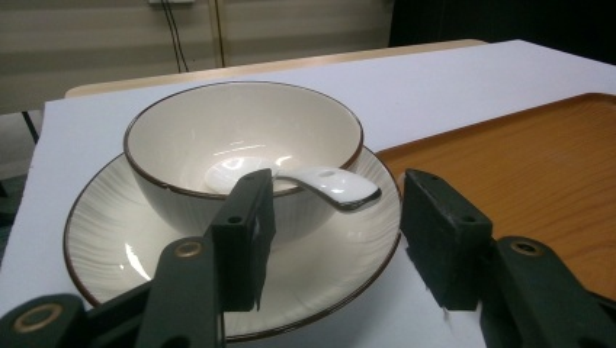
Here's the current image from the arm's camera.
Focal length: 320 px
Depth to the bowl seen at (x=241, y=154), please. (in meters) 0.210 m.
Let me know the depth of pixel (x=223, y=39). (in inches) 53.8 in.
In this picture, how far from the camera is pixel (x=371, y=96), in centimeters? 37.4 cm.
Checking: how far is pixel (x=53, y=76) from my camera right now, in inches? 43.9 in.
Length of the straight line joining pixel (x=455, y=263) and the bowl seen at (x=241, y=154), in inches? 6.4 in.
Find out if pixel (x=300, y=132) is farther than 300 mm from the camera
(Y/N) N.
